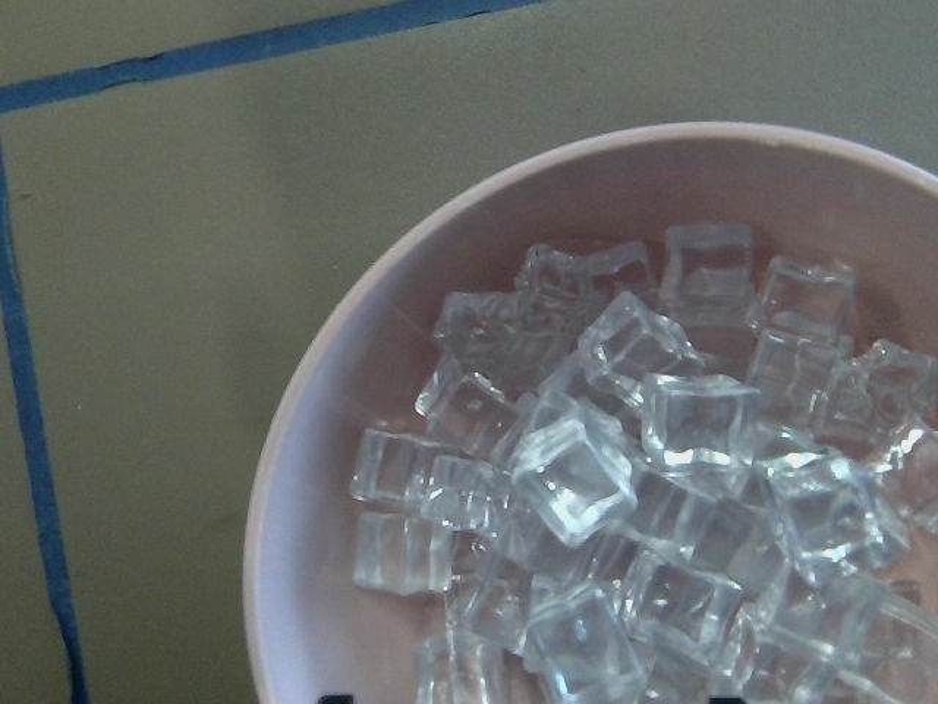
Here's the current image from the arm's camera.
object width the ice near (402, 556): 2.8 centimeters
